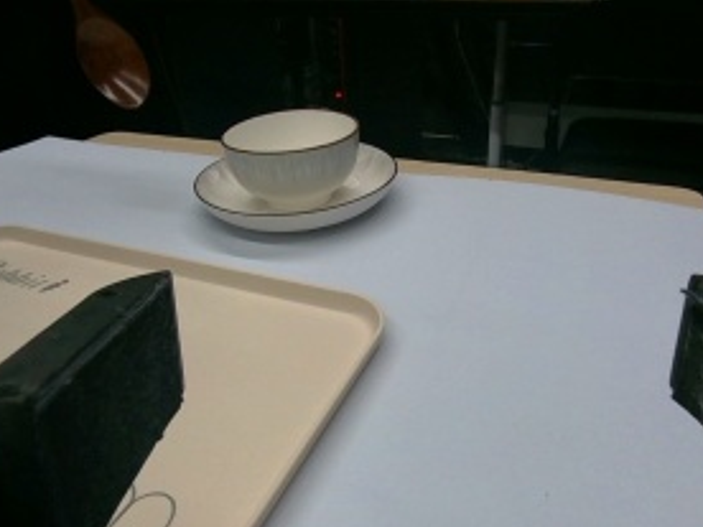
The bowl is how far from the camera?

42.7 cm

